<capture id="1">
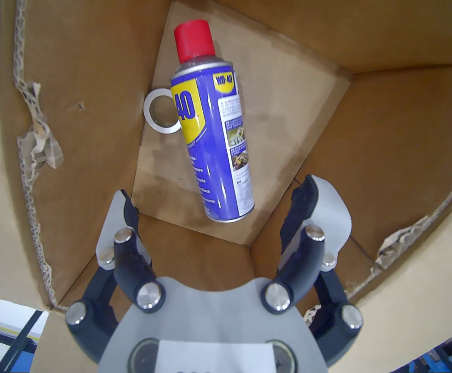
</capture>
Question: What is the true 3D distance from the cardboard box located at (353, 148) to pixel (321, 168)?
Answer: roughly 4.3 centimetres

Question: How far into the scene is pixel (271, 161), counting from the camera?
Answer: roughly 23.2 centimetres

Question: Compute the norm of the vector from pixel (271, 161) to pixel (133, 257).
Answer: roughly 20.2 centimetres

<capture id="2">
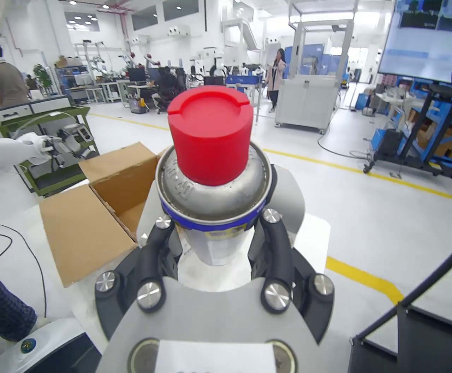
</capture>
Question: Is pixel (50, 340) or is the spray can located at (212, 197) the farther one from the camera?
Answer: pixel (50, 340)

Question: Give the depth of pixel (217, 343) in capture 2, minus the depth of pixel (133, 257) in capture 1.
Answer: -2.6 centimetres

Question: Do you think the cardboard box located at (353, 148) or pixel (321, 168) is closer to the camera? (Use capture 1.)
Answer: the cardboard box located at (353, 148)

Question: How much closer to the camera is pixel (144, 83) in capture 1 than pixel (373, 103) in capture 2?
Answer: 400.5 centimetres

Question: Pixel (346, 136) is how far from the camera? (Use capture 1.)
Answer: roughly 17.2 centimetres

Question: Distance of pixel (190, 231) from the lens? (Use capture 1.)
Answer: roughly 28.7 centimetres

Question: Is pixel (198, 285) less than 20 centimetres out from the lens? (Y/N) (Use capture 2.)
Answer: N

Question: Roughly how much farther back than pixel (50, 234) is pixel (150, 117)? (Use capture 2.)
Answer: roughly 376.2 centimetres

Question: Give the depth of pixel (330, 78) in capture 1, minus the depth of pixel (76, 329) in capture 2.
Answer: -35.3 centimetres

